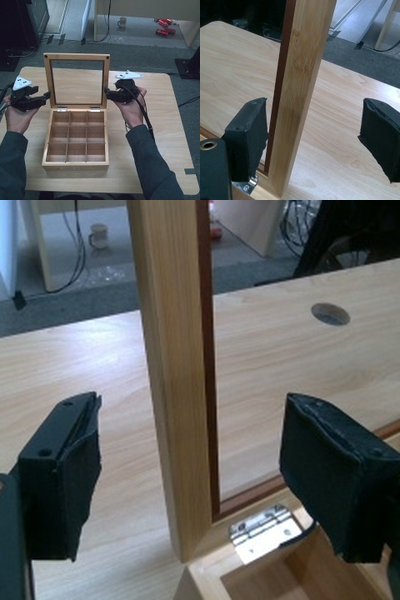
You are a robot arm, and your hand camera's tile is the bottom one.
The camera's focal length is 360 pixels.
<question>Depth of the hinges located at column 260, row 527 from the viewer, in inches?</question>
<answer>About 8 in</answer>
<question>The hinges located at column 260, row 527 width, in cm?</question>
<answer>About 2 cm</answer>
